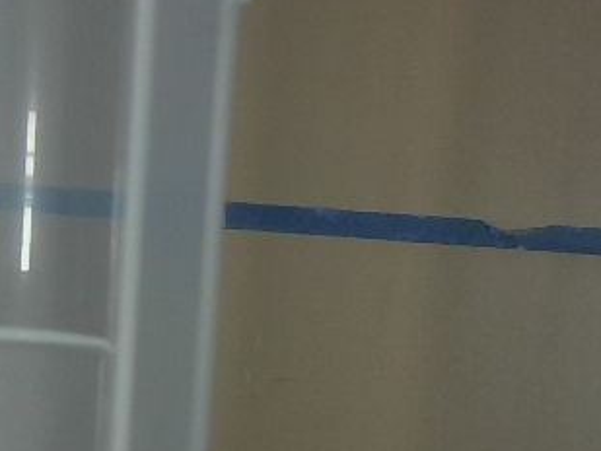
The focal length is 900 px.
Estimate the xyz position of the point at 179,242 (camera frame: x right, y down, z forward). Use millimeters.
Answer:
(-43, 6, 324)

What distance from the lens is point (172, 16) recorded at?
1.024ft

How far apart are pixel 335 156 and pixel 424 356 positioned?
0.268 ft

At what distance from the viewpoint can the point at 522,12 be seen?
315mm

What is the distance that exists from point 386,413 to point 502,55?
0.137 metres

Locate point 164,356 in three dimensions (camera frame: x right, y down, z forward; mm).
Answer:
(-50, 48, 331)

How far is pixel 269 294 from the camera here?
1.076 feet

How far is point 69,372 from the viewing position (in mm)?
331

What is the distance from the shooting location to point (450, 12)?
0.314 m

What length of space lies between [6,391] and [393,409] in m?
0.144

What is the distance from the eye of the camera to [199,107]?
1.040ft

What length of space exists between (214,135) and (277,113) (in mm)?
23

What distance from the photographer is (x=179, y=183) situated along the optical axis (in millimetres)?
321

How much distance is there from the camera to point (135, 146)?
0.319 m

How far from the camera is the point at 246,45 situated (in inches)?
12.37

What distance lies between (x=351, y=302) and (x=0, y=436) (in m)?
0.140

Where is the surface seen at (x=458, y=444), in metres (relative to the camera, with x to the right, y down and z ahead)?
(0.060, 0.083, 0.339)

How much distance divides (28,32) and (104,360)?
12.0cm
